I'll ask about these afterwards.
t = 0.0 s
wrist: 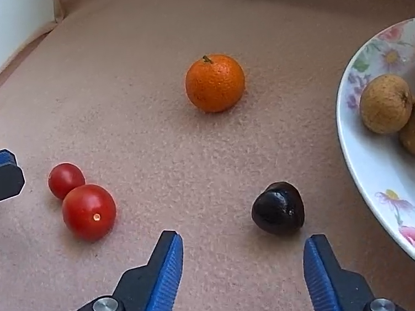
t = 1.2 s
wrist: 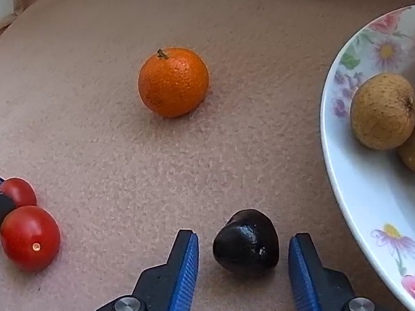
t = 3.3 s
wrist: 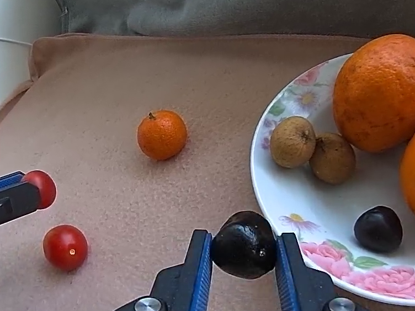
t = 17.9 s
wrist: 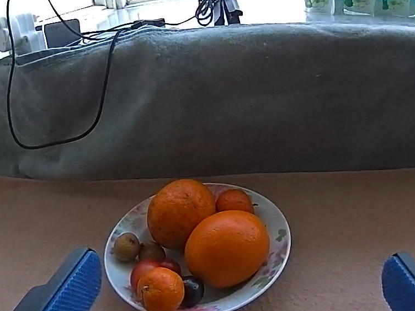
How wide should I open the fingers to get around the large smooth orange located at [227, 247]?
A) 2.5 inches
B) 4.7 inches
A
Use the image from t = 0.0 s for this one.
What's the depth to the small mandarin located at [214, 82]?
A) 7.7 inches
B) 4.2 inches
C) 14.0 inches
A
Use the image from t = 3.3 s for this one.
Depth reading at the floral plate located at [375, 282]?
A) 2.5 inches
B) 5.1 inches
B
